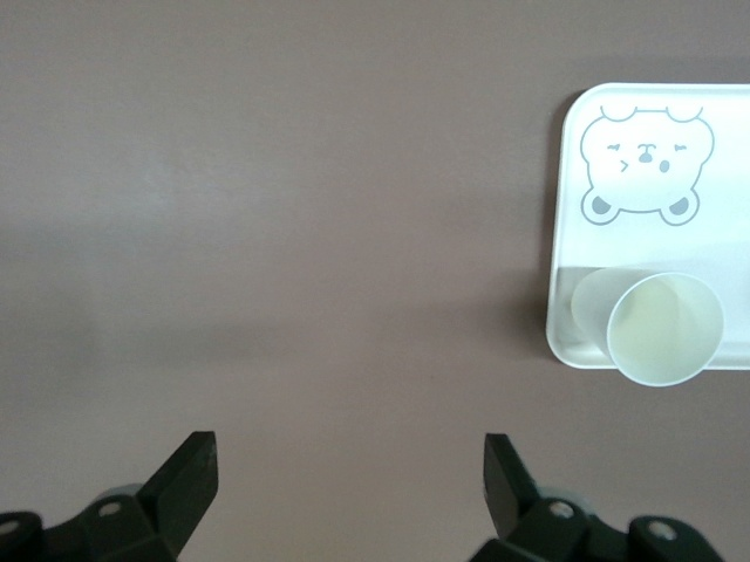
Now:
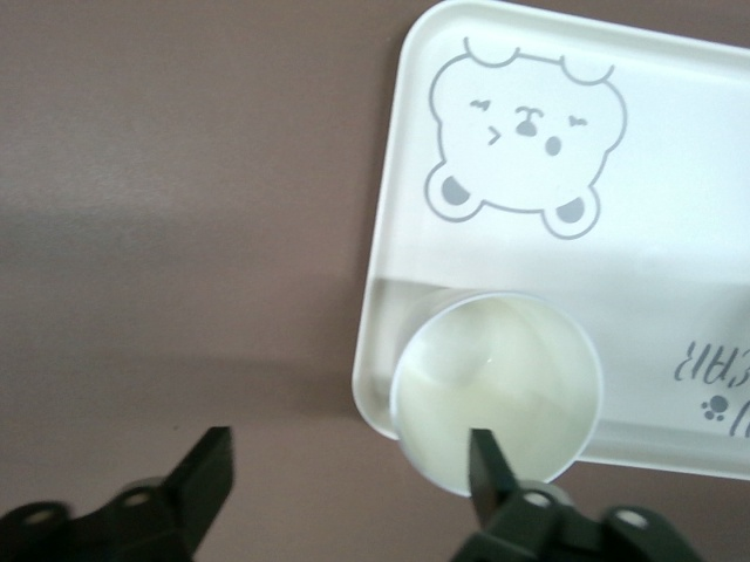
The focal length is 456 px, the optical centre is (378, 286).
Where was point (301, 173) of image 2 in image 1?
[500, 207]
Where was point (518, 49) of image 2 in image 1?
[636, 107]
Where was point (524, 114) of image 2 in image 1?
[643, 148]
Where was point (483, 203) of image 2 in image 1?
[620, 210]
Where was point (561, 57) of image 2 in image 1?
[666, 108]
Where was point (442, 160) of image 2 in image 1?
[591, 187]
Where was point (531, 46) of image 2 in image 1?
[645, 104]
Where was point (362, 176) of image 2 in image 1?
[539, 203]
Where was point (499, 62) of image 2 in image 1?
[624, 118]
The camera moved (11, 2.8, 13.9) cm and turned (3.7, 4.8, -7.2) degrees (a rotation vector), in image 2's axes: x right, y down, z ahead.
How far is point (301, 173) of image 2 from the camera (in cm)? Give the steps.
Same point in image 1: (500, 207)
Lens distortion: small
Corrected for the turn = (500, 207) rotated by (-3.7, -4.8, 7.2) degrees = (466, 251)
Disparity in x = 466 − 301 = 165 px
Pixels from centre = 466 − 378 = 88 px
Depth = (focal length × move right − pixels from centre × move ahead) / disparity = (456 × 11 − 88 × 13.9) / 165 = (5016 − 1223.2) / 165 = 3792.8 / 165 = 23.0 cm
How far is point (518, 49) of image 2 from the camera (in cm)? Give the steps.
Same point in image 1: (636, 107)
Lens distortion: small
Corrected for the turn = (636, 107) rotated by (-3.7, -4.8, 7.2) degrees = (600, 176)
Disparity in y = 176 − 49 = 127 px
Pixels from centre = 176 − 286 = -110 px
Depth = (focal length × move down − pixels from centre × move ahead) / disparity = (456 × 2.8 − (-110) × 13.9) / 127 = (1276.8 − (-1529)) / 127 = 2805.8 / 127 = 22.1 cm
